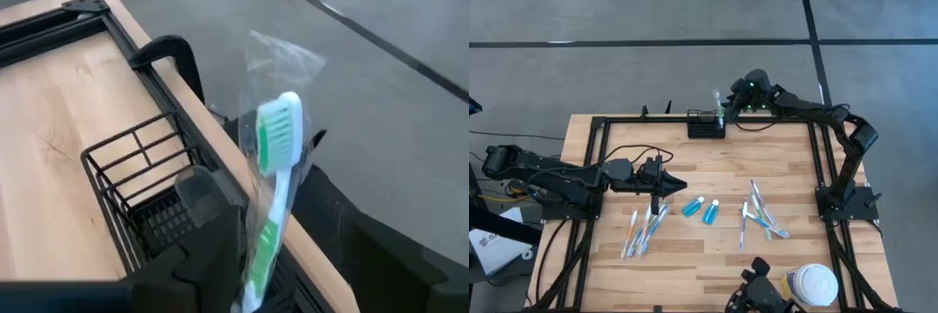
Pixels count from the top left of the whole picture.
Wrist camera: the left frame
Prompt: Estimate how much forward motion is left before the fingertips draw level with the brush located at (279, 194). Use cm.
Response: ~2.8 centimetres

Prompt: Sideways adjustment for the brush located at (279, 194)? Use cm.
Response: Left by 0.2 centimetres

